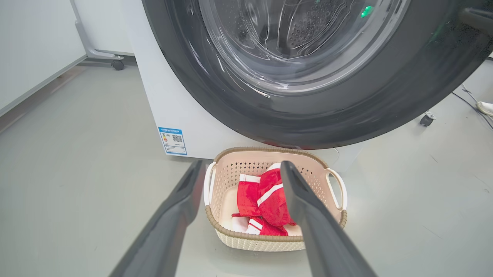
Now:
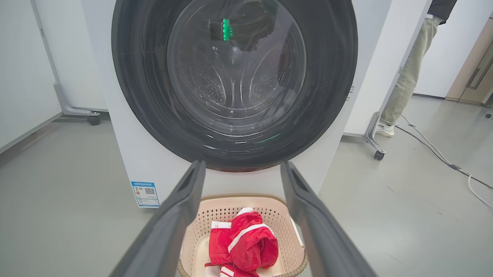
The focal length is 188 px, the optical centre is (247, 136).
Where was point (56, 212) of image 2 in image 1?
[89, 153]
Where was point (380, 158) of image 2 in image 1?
[427, 124]
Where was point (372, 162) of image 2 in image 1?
[418, 128]
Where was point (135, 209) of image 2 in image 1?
[163, 155]
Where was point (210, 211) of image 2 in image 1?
[239, 164]
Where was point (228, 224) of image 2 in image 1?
[257, 178]
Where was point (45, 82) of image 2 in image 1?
[66, 21]
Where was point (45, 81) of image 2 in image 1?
[65, 20]
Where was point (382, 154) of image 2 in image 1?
[430, 120]
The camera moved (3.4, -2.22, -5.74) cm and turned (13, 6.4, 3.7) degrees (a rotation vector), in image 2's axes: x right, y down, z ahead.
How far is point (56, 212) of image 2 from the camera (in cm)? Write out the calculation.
Match in image 1: (89, 153)
Lens distortion: too large to triangulate
Depth ≈ 55.1 cm
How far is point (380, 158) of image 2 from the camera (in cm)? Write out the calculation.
Match in image 1: (427, 124)
Lens distortion: too large to triangulate
Depth ≈ 104.1 cm
